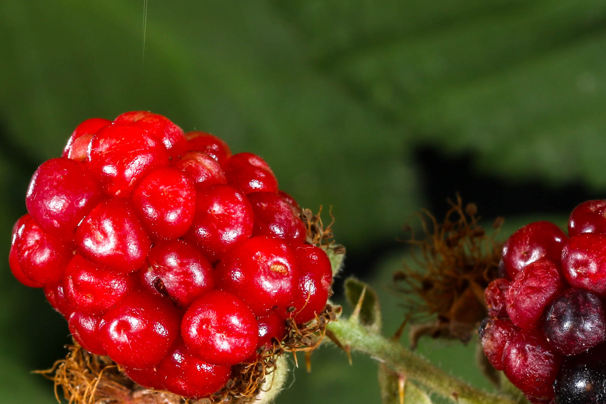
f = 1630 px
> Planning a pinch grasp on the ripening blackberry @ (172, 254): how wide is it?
1.5cm
